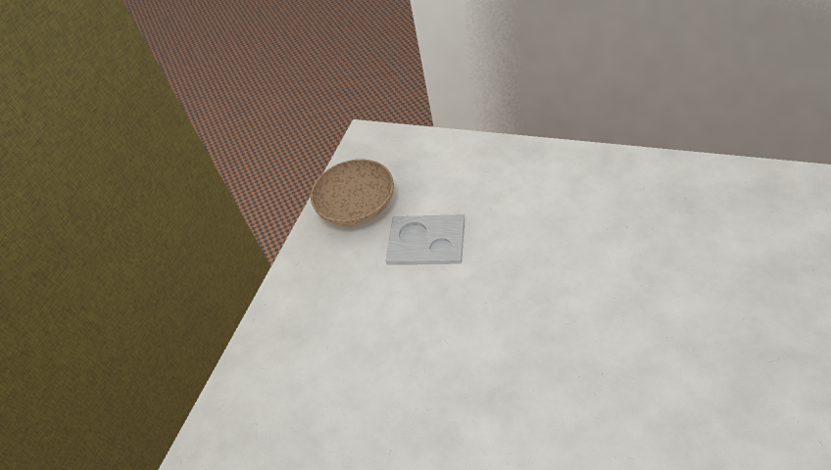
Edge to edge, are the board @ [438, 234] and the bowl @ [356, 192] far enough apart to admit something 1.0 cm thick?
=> Yep.
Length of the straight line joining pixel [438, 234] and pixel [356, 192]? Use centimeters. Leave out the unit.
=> 14.4
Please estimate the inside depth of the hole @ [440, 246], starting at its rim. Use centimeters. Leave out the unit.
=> 0.4
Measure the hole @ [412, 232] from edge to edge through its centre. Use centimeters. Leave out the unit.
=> 3.5
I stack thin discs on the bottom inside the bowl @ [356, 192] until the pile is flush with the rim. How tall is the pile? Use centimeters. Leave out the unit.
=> 2.6
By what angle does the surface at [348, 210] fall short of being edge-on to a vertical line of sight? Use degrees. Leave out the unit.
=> 90
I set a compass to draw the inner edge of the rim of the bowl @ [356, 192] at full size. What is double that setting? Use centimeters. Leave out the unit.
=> 10.4
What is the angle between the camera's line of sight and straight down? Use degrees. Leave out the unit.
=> 41
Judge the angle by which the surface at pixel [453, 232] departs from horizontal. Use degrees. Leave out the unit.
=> 0
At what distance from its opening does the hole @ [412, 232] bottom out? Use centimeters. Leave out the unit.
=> 0.6
